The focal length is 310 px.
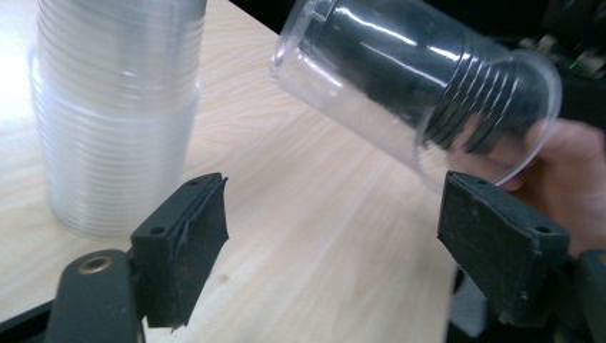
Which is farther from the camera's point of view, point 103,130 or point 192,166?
point 192,166

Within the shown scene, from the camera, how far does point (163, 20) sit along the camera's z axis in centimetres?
12.1

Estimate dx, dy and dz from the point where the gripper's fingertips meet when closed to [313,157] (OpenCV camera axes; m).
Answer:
(0.001, -0.022, 0.214)

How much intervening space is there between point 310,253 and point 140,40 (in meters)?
0.179

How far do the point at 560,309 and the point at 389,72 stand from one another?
105mm

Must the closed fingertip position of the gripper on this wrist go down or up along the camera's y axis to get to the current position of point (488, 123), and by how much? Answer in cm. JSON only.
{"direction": "up", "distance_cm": 3.0}

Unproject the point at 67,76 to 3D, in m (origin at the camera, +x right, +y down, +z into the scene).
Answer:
(-0.093, -0.038, 0.121)

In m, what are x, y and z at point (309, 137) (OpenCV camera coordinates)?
(0.007, -0.038, 0.352)

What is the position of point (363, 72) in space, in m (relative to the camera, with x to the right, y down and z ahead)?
(0.027, -0.045, 0.141)

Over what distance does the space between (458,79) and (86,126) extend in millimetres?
166

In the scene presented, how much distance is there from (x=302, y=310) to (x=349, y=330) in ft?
0.116

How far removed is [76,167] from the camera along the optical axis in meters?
0.150

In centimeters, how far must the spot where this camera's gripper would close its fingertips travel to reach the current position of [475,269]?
5.1

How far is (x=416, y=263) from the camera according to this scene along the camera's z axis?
281mm

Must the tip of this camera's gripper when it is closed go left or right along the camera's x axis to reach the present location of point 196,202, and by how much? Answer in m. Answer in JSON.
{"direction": "left", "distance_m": 0.038}

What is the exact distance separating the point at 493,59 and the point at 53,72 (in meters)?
0.188

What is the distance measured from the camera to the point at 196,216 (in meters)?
0.078

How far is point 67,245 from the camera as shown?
0.171m

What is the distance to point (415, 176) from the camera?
0.393m

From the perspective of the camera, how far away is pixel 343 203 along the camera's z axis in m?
0.297

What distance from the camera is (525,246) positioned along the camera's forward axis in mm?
67

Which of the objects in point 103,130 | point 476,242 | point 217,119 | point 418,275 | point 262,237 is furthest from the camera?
point 217,119

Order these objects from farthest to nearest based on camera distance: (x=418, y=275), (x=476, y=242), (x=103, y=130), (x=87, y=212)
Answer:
(x=418, y=275)
(x=87, y=212)
(x=103, y=130)
(x=476, y=242)

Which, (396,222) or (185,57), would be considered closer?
(185,57)

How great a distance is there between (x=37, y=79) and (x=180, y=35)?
6.2 centimetres

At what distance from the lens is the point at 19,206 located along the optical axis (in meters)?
0.175

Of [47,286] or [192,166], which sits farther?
[192,166]
